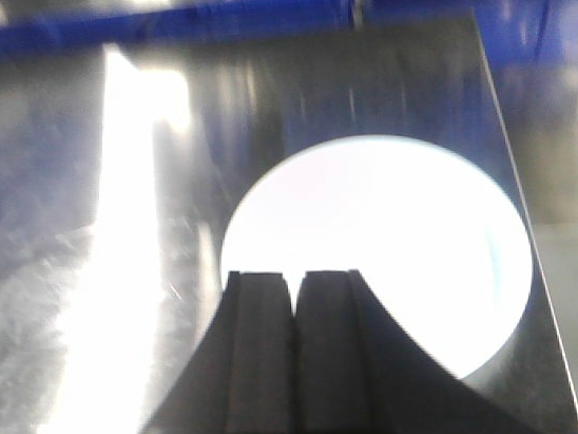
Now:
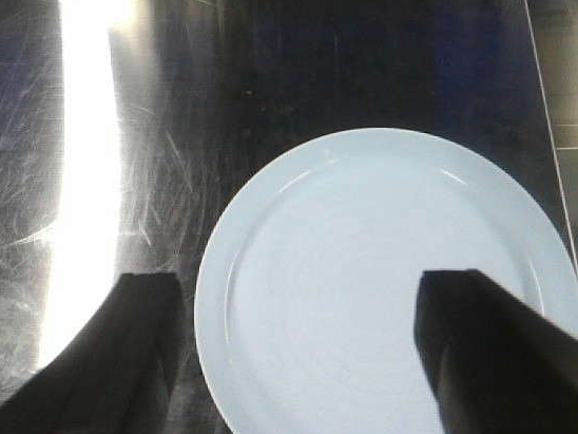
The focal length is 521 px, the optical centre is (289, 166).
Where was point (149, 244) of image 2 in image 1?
[186, 229]
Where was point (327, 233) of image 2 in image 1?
[328, 215]
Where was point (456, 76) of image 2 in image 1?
[433, 110]
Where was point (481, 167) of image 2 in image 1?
[449, 161]
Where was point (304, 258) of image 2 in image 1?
[309, 232]
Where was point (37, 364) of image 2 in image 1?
[90, 315]
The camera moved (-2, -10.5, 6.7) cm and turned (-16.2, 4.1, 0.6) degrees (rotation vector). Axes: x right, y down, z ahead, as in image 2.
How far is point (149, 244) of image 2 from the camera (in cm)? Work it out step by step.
In image 1: (186, 229)
Lens distortion: small
Without the rotation = (186, 229) rotated by (16.2, -4.1, -0.6) degrees = (146, 82)
Parallax in y = 82 - 244 = -162 px
Pixels from centre = 82 - 166 = -84 px
Depth = (focal length * move down - pixels from centre * move ahead) / parallax = (521 * (-10.5) - (-84) * 6.7) / (-162) = (-5470.5 - (-562.8)) / (-162) = -4907.7 / (-162) = 30.3 cm
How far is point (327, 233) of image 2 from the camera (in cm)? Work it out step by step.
In image 1: (328, 215)
Lens distortion: small
Without the rotation = (328, 215) rotated by (16.2, -4.1, -0.6) degrees = (290, 66)
Parallax in y = 66 - 233 = -167 px
Pixels from centre = 66 - 166 = -100 px
Depth = (focal length * move down - pixels from centre * move ahead) / parallax = (521 * (-10.5) - (-100) * 6.7) / (-167) = (-5470.5 - (-670)) / (-167) = -4800.5 / (-167) = 28.7 cm
